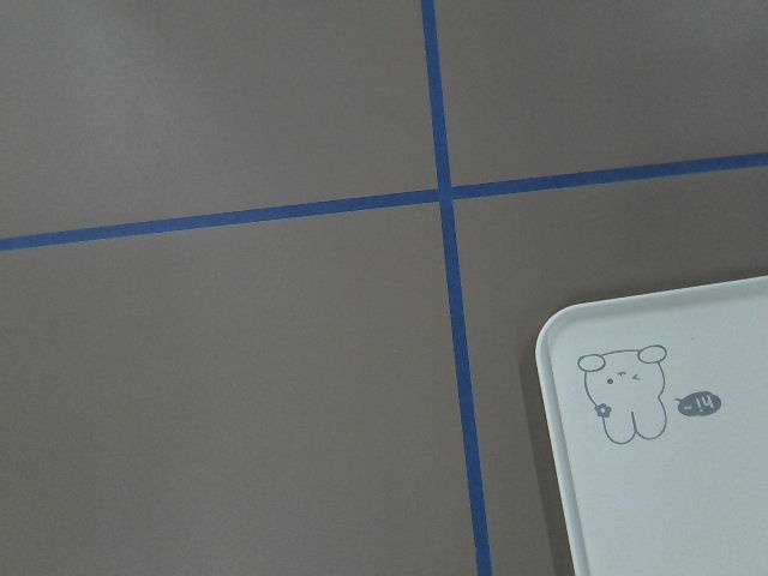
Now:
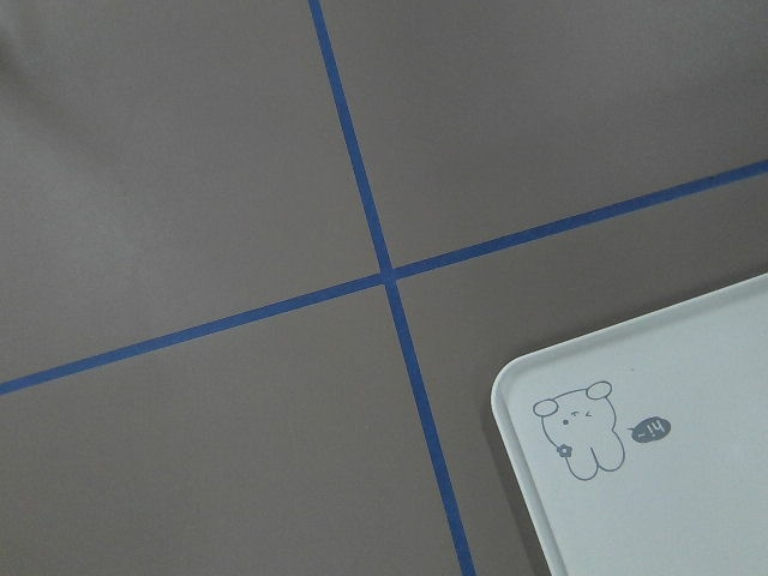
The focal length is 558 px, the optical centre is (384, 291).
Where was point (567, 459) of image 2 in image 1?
[603, 418]
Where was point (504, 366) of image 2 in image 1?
[557, 312]
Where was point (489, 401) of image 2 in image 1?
[532, 345]
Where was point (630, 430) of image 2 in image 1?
[677, 400]
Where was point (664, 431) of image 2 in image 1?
[713, 408]
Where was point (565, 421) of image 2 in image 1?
[610, 380]
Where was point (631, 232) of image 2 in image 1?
[720, 191]
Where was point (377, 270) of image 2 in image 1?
[434, 186]
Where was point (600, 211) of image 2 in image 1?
[691, 163]
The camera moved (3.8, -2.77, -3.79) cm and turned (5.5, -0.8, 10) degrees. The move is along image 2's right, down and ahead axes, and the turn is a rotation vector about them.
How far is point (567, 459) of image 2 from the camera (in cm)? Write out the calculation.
In image 1: (603, 418)
Lens distortion: small
Without the rotation = (603, 418) rotated by (-5.5, 0.8, -10) degrees = (641, 434)
Disparity in x = 641 - 567 = 74 px
Pixels from centre = 641 - 384 = 257 px
Depth = (focal length * move right - pixels from centre * move ahead) / disparity = (558 * 3.8 - 257 * (-3.79)) / 74 = (2120.4 - (-974.03)) / 74 = 3094.43 / 74 = 41.8 cm
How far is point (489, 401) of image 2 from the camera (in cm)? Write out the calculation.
In image 1: (532, 345)
Lens distortion: small
Without the rotation = (532, 345) rotated by (-5.5, 0.8, -10) degrees = (554, 372)
Disparity in x = 554 - 489 = 65 px
Pixels from centre = 554 - 384 = 170 px
Depth = (focal length * move right - pixels from centre * move ahead) / disparity = (558 * 3.8 - 170 * (-3.79)) / 65 = (2120.4 - (-644.3)) / 65 = 2764.7 / 65 = 42.5 cm
